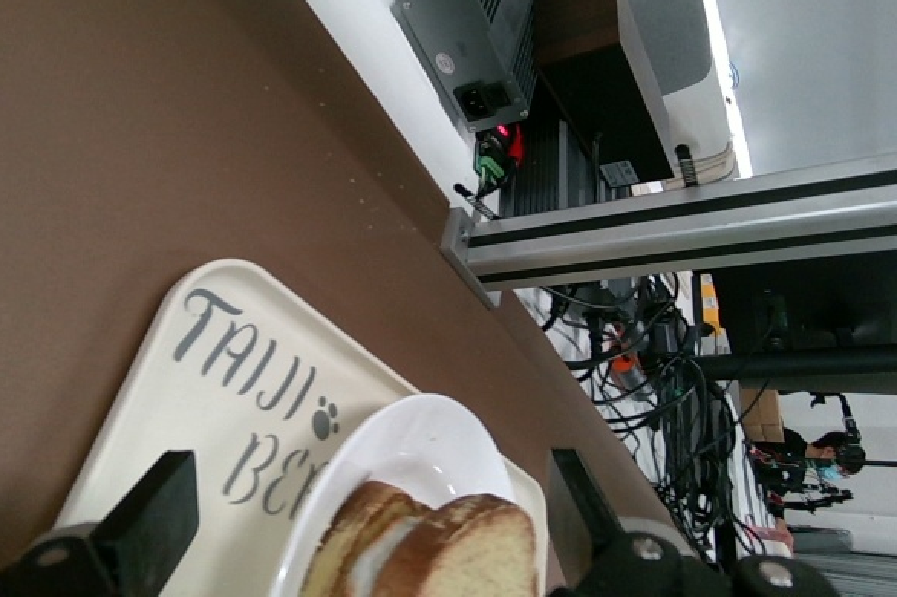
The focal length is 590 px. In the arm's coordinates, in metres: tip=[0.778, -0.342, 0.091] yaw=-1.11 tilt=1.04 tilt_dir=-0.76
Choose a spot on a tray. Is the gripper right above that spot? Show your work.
Tray: at (242, 378)
Spot straight below the gripper: (167, 441)
Error right in the image ≈ 0.035 m
Error up in the image ≈ 0.021 m
Image right, in the arm's axes = (cos(yaw), sin(yaw)) = (cos(-1.11), sin(-1.11)) = (0.445, -0.896)
Image up, in the arm's axes = (-sin(yaw), cos(yaw)) = (0.896, 0.445)
Move = error right × image right + error up × image up = 0.035 × (0.445, -0.896) + 0.021 × (0.896, 0.445) = (0.034, -0.022) m
Goal = tip + move = (0.778, -0.342) + (0.034, -0.022) = (0.812, -0.364) m
Length of the move = √(0.034² + (-0.022)²) = 0.040 m
Lined up (within 0.02 m)? 0.040 ≥ 0.02, so no
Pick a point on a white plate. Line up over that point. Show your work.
White plate: at (426, 444)
Spot straight below the gripper: (167, 441)
Error right in the image ≈ 0.144 m
Error up in the image ≈ -0.017 m
Image right, in the arm's axes = (cos(yaw), sin(yaw)) = (cos(-1.11), sin(-1.11)) = (0.445, -0.896)
Image up, in the arm's axes = (-sin(yaw), cos(yaw)) = (0.896, 0.445)
Move = error right × image right + error up × image up = 0.144 × (0.445, -0.896) + (-0.017) × (0.896, 0.445) = (0.049, -0.137) m
Goal = tip + move = (0.778, -0.342) + (0.049, -0.137) = (0.827, -0.479) m
Length of the move = √(0.049² + (-0.137)²) = 0.145 m
Already lined up (within 0.02 m)? 0.145 ≥ 0.02, so no
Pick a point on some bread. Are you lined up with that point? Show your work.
Bread: at (388, 547)
Spot straight below the gripper: (167, 441)
Error right in the image ≈ 0.078 m
Error up in the image ≈ -0.049 m
Image right, in the arm's axes = (cos(yaw), sin(yaw)) = (cos(-1.11), sin(-1.11)) = (0.445, -0.896)
Image up, in the arm's axes = (-sin(yaw), cos(yaw)) = (0.896, 0.445)
Move = error right × image right + error up × image up = 0.078 × (0.445, -0.896) + (-0.049) × (0.896, 0.445) = (-0.009, -0.092) m
Goal = tip + move = (0.778, -0.342) + (-0.009, -0.092) = (0.769, -0.434) m
Length of the move = √((-0.009)² + (-0.092)²) = 0.092 m
Lined up (within 0.02 m)? 0.092 ≥ 0.02, so no
